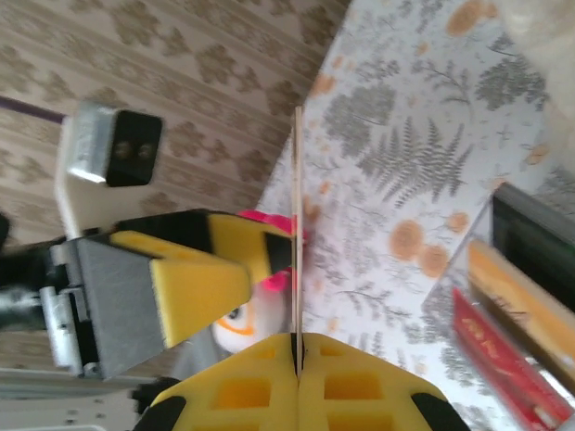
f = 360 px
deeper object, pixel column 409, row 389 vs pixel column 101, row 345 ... pixel column 101, row 345
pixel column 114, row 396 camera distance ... 43.9 cm
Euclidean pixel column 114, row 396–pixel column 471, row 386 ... 40.0 cm
